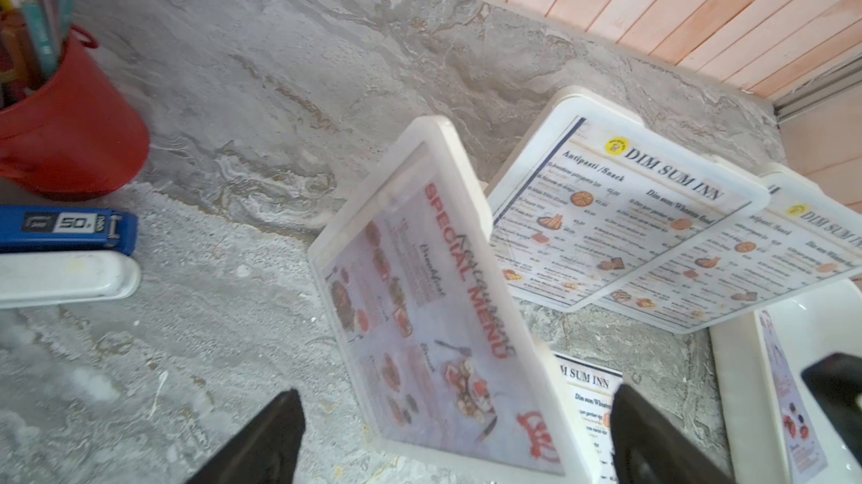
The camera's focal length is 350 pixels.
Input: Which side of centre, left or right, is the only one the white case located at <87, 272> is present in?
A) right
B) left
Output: B
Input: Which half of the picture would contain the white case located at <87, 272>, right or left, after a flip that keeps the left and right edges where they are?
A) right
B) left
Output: B
